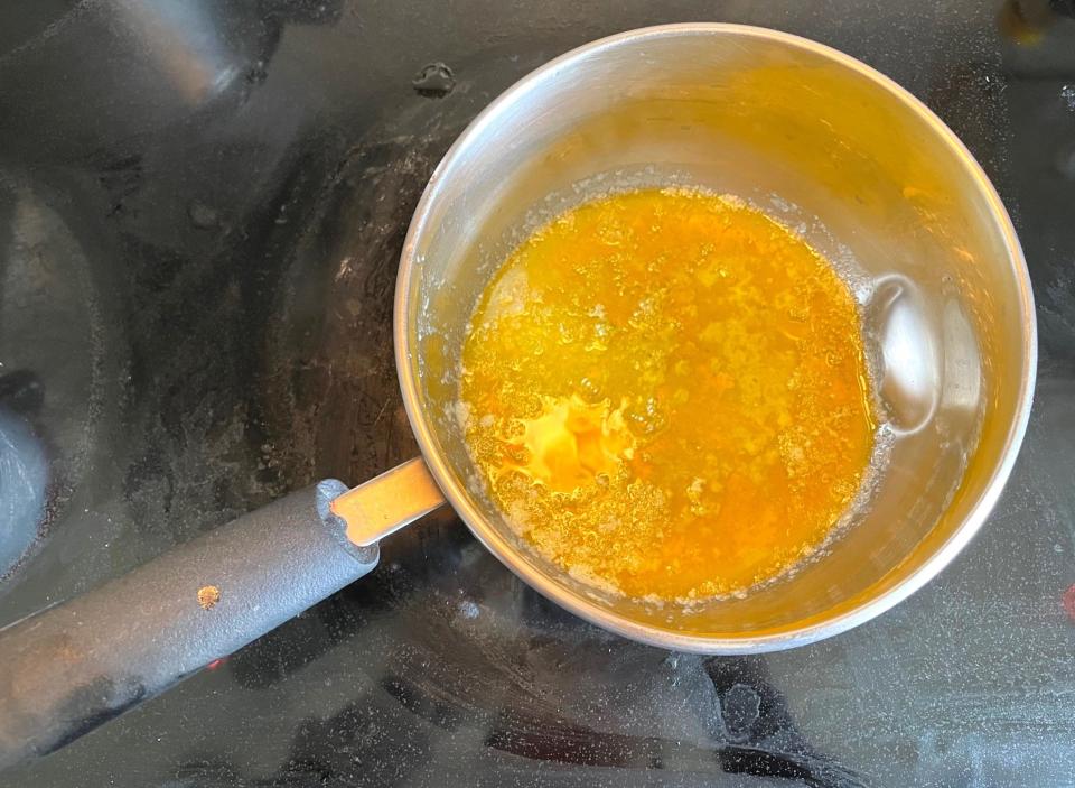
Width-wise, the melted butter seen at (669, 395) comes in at 13.0 cm.
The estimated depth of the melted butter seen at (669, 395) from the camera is 32.6 cm.
